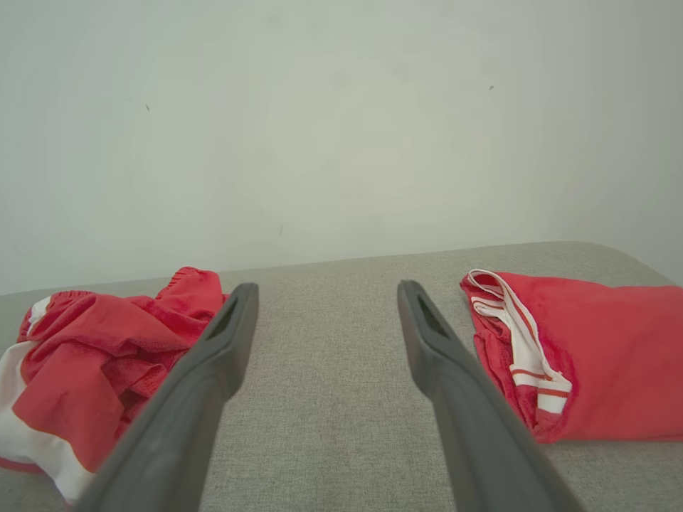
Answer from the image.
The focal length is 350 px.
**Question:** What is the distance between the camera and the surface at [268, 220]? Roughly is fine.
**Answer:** approx. 26in

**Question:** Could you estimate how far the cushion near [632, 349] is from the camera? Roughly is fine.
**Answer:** approx. 9in

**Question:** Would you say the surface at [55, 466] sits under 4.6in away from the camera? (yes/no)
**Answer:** no

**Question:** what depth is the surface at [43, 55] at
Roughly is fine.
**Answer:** approx. 23in

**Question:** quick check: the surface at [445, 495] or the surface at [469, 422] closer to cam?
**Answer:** the surface at [469, 422]

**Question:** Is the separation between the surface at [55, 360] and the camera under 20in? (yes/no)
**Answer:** yes

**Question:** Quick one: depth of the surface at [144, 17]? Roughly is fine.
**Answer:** approx. 22in

